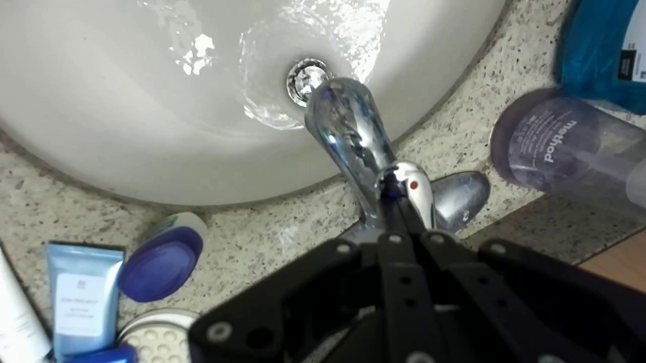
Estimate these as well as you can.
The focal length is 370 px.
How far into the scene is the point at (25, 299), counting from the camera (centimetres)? 27.7 centimetres.
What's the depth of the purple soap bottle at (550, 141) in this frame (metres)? 0.247 metres.
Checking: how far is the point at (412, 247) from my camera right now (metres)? 0.122 metres.
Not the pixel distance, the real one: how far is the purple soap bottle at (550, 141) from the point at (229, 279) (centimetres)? 26.1 centimetres.
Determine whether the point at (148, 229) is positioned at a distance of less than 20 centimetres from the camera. No.
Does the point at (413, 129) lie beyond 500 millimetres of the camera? No.
